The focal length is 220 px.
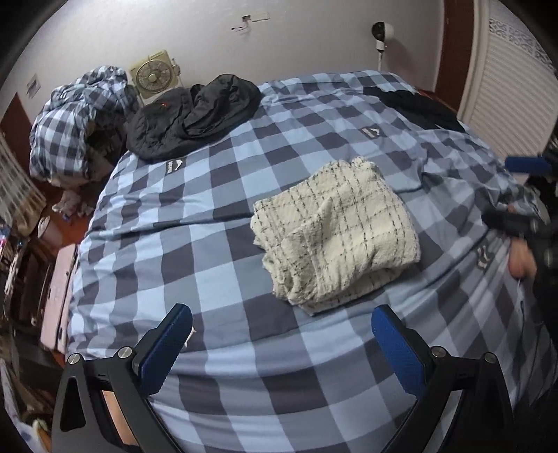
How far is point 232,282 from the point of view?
15.18 inches

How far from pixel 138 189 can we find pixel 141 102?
1.431 meters

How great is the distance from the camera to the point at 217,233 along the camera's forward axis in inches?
17.64

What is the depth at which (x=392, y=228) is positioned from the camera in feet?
0.953

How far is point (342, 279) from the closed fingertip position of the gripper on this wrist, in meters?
0.192

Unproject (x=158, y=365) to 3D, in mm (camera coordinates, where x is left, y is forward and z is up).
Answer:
(53, 69, -53)

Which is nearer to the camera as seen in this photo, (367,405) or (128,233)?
(367,405)

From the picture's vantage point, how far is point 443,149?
513 millimetres

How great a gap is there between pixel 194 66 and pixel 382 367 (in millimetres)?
2184

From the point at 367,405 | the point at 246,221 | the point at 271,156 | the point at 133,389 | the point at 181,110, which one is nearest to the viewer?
the point at 133,389

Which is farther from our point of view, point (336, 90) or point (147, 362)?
point (336, 90)

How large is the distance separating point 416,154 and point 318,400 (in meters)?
0.660

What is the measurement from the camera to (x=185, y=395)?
279 mm

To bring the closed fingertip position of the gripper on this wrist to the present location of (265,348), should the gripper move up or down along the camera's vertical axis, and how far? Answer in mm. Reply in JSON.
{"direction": "down", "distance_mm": 137}

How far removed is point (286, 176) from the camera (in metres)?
0.513

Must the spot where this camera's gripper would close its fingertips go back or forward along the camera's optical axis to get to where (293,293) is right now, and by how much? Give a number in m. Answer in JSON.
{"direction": "forward", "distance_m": 0.183}

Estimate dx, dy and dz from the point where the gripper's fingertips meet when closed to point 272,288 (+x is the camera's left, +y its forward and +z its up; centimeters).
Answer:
(1.8, 23.6, -4.7)

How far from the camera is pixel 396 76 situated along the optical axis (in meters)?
0.826

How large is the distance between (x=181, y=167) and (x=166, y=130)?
24.0cm

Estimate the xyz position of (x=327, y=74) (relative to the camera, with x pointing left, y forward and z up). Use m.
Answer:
(-0.226, 0.839, 0.856)

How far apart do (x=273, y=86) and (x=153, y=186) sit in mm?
683

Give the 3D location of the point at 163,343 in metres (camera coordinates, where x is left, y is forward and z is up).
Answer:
(0.054, 0.078, -0.046)

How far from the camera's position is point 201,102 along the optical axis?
2.118 ft

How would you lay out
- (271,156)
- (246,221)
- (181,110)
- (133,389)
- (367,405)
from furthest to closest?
(181,110)
(271,156)
(246,221)
(367,405)
(133,389)

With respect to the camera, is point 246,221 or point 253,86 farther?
point 253,86

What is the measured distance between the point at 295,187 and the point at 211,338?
30.2 cm

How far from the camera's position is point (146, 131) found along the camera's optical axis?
626mm
